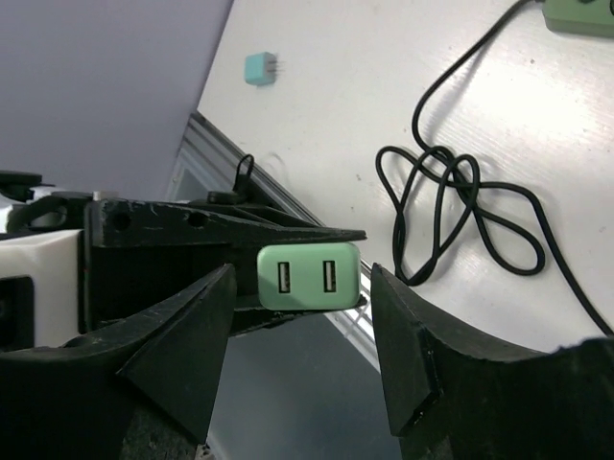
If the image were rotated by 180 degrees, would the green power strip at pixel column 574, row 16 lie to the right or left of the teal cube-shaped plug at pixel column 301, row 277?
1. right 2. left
2
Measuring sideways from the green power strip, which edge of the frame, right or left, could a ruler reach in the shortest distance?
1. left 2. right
2
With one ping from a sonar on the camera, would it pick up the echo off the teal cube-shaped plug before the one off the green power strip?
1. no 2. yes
2
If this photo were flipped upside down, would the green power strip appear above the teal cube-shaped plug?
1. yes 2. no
2
